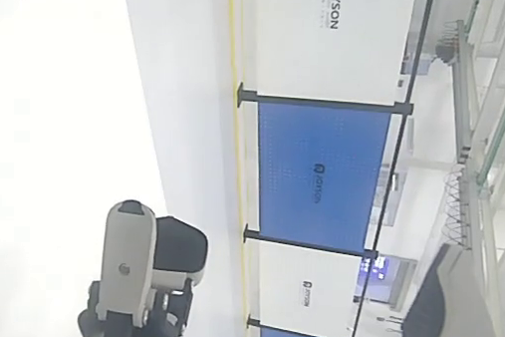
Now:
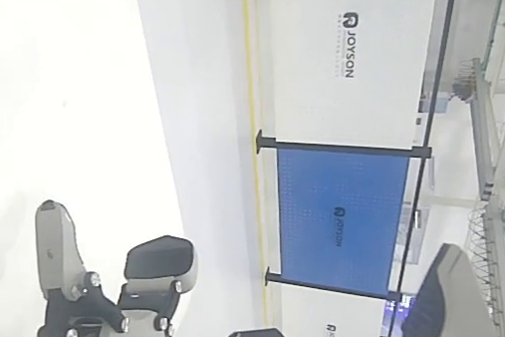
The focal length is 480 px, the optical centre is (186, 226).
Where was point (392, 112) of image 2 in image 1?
[376, 65]
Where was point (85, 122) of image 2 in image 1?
[45, 19]
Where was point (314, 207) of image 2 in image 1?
[293, 164]
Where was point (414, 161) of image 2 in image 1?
[395, 117]
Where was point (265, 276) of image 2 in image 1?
[243, 233]
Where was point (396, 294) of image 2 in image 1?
[372, 253]
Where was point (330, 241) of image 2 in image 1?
[309, 198]
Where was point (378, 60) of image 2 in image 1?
[363, 12]
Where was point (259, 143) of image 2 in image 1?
[240, 96]
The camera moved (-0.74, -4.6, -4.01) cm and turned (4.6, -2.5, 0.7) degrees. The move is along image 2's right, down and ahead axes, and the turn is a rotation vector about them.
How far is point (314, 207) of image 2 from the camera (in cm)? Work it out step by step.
Same point in image 1: (293, 164)
Lens distortion: small
Without the rotation = (293, 164) rotated by (-4.6, 2.5, -0.7) degrees = (314, 201)
Disparity in y = 201 − 207 = -6 px, too small to triangulate
Depth ≈ 381.4 cm
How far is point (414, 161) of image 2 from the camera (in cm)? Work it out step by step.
Same point in image 1: (395, 117)
Lens distortion: small
Without the rotation = (395, 117) rotated by (-4.6, 2.5, -0.7) degrees = (416, 152)
Disparity in y = 152 − 161 = -9 px, too small to triangulate
Depth ≈ 325.3 cm
